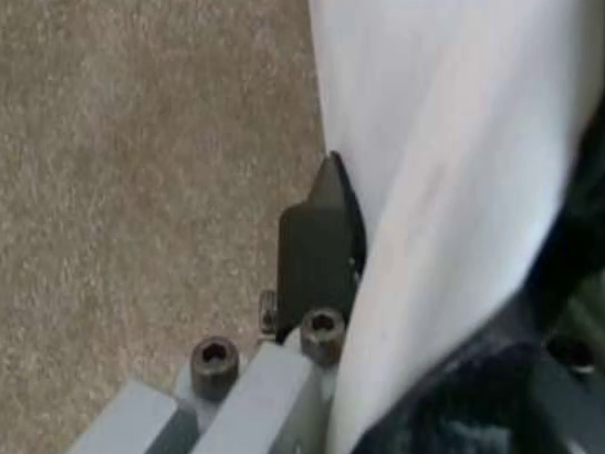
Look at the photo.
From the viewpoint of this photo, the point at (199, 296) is 0.302 metres away.
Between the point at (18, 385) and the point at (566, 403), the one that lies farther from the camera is the point at (18, 385).
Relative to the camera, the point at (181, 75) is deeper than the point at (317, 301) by 0.195 metres.
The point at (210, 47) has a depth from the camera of 0.308 metres.
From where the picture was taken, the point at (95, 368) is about 0.285 metres away.
